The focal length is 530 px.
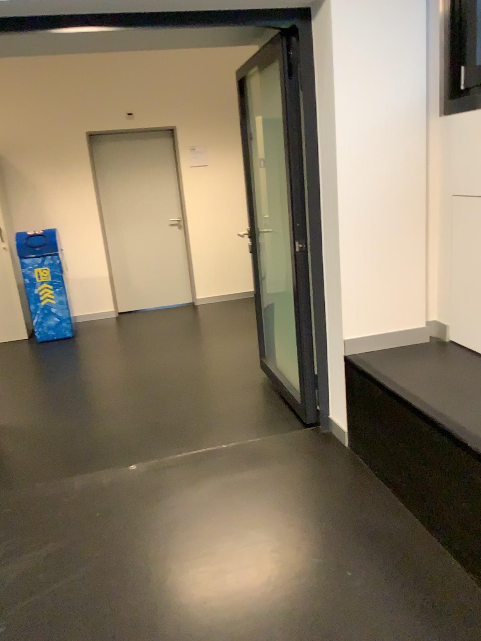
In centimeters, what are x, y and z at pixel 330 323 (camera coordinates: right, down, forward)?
(45, 5, 262)

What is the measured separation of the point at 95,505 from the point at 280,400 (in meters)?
1.38

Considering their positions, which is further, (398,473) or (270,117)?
(270,117)

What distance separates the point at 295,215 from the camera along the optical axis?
8.87ft

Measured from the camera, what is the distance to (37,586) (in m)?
1.92

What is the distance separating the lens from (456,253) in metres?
2.52

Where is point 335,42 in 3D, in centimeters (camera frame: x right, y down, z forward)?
(40, -113, 221)

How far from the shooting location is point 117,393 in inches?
149

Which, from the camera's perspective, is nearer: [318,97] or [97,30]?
[97,30]

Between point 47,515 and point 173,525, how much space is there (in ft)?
1.93

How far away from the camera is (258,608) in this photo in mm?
1740

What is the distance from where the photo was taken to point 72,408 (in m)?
3.58

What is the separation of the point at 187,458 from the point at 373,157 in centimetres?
171

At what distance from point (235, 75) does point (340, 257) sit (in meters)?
1.63

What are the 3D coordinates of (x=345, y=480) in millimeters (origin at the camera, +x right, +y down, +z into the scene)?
(477, 750, 2379)

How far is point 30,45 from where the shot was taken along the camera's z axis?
8.36 feet

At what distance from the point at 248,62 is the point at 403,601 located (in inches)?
114

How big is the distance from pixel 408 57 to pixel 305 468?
6.24 feet

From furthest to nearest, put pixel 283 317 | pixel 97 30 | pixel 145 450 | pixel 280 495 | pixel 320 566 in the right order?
pixel 283 317
pixel 145 450
pixel 280 495
pixel 97 30
pixel 320 566

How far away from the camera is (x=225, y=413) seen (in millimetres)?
3271

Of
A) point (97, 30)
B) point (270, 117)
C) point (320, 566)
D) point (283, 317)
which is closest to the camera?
point (320, 566)

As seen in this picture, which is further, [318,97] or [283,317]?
[283,317]

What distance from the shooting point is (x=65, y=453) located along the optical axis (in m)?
2.93
